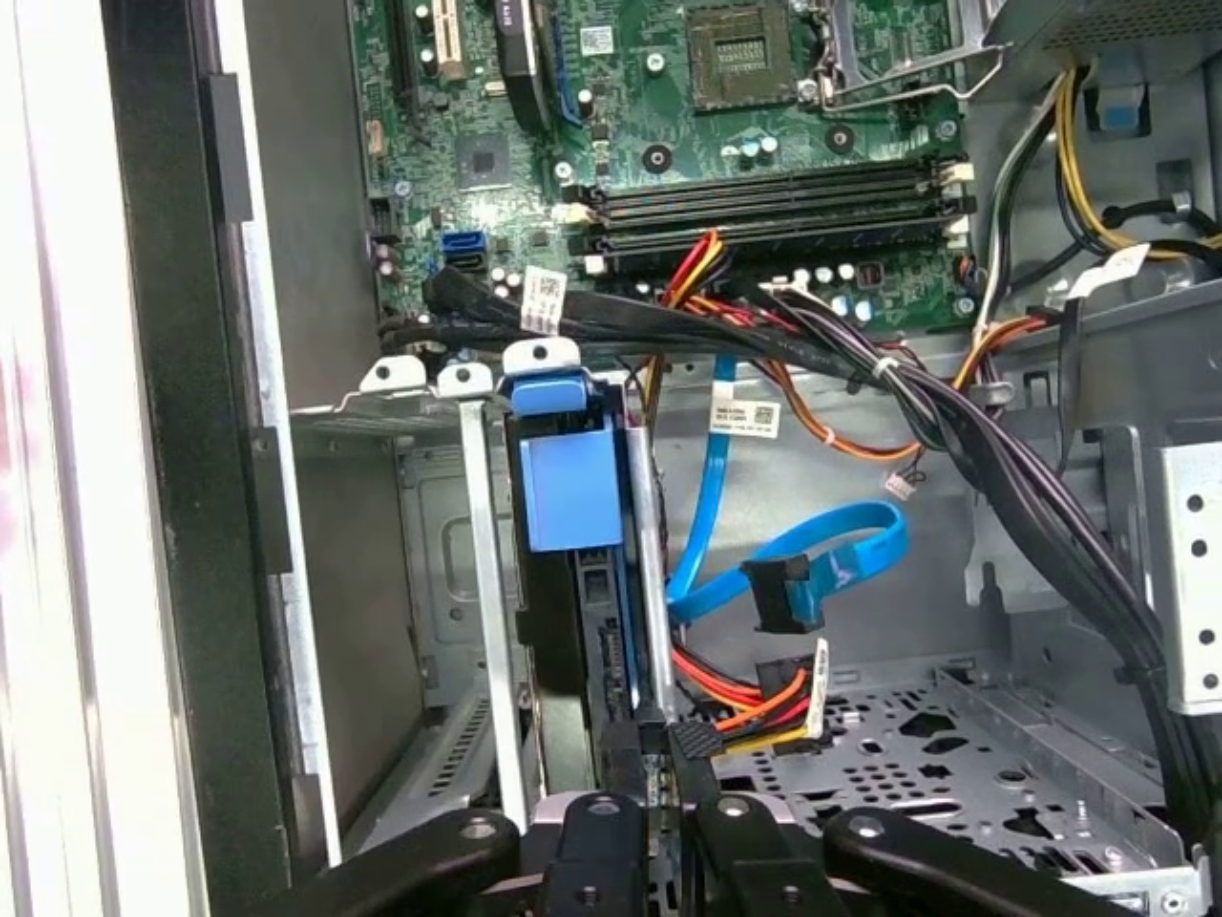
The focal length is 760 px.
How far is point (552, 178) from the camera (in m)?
0.311
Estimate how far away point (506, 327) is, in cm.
25.1
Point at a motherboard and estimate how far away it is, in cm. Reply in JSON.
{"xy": [575, 138], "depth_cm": 31.1}
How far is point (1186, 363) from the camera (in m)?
0.201
